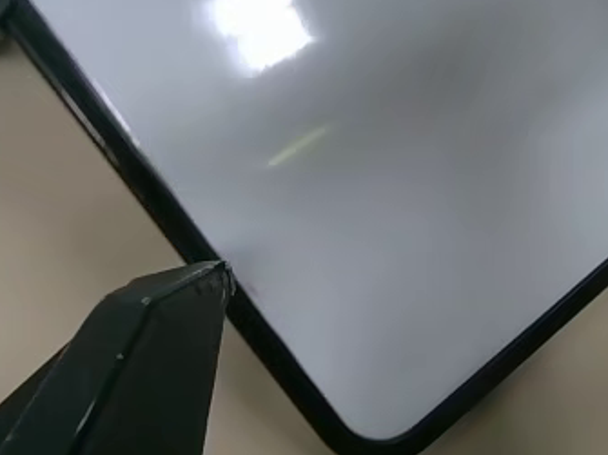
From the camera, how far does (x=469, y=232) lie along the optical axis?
5.10 inches

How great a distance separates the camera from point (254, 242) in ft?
0.40

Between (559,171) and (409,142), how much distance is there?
31 millimetres

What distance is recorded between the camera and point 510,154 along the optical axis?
13.2cm

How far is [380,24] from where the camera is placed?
130mm

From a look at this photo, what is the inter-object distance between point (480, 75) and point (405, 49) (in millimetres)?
15

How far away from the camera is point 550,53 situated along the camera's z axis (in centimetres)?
13.5

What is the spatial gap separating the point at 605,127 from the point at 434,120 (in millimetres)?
36

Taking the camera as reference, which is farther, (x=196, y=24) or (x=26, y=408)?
(x=196, y=24)

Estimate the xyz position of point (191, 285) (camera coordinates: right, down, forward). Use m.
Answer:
(-0.014, 0.007, 0.092)

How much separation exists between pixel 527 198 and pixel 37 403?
94mm

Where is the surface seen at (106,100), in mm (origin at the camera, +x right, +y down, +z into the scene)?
(-31, -21, 121)

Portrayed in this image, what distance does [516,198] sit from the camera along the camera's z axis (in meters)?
0.13

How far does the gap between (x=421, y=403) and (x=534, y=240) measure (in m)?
0.04

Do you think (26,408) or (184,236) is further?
(184,236)

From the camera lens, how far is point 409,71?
130mm

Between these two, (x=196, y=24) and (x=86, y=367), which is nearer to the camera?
(x=86, y=367)

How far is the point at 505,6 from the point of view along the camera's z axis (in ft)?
0.44

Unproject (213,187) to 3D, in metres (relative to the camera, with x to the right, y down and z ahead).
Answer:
(-0.015, -0.007, 0.122)

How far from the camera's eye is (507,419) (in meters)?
0.13
